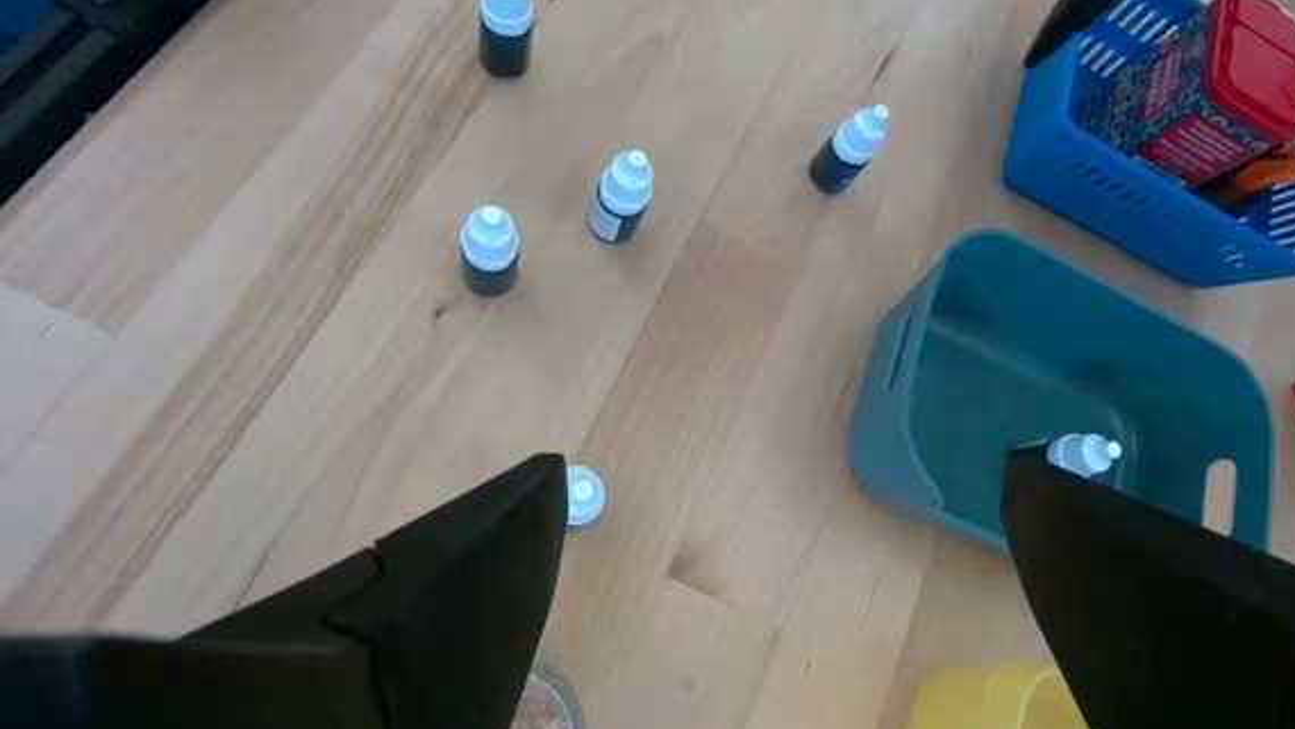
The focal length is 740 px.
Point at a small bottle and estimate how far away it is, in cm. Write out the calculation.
Pixel: (846, 153)
Opposite edges: (818, 187), (884, 106)
Size in the image = √((884 - 818)² + (187 - 106)²) = 104 px
Physical size ≈ 4.4 cm
Depth = focal length · physical size / size in the image = 740 · 4.4 / 104 = 31.3 cm
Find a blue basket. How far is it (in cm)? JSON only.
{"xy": [1218, 250], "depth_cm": 33.0}
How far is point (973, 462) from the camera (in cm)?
30.5
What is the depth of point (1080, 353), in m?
0.312
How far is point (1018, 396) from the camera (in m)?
0.321
